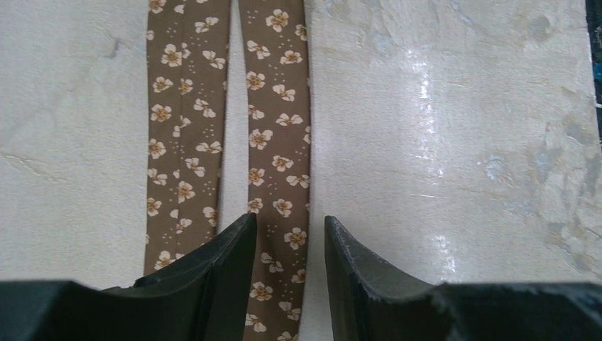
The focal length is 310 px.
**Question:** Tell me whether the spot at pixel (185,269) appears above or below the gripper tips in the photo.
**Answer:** In the photo, the spot at pixel (185,269) is below the gripper tips.

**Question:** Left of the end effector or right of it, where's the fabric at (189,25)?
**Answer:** The answer is left.

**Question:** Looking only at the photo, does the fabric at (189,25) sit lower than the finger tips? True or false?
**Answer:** False.

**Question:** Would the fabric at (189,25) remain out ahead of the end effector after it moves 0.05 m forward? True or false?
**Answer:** True.

